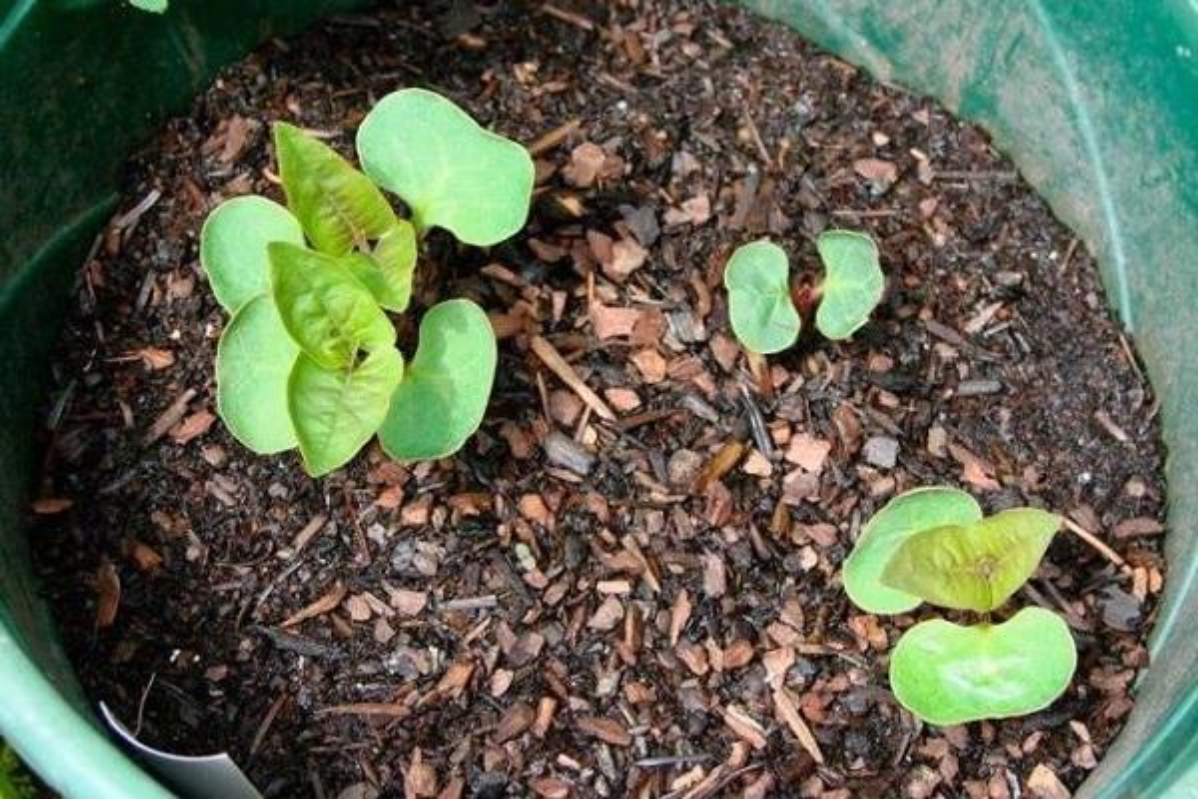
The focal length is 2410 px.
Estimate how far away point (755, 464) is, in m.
0.535
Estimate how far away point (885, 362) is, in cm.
54.7
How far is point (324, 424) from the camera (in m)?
0.486
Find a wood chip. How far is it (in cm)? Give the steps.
Position in the image: (570, 376)
Edge pixels: (534, 336), (611, 420)
Apparent size = √((611 − 534)² + (420 − 336)²) = 114 px
Physical size ≈ 2.6 cm
Depth = focal length × physical size ÷ apparent size = 2410 × 2.6 ÷ 114 = 55.0 cm
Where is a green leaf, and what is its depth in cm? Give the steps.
Position in the image: (983, 668)
Edge pixels: (891, 682), (1077, 654)
Apparent size = √((1077 − 891)² + (682 − 654)²) = 188 px
Physical size ≈ 3.9 cm
Depth = focal length × physical size ÷ apparent size = 2410 × 3.9 ÷ 188 = 50.0 cm
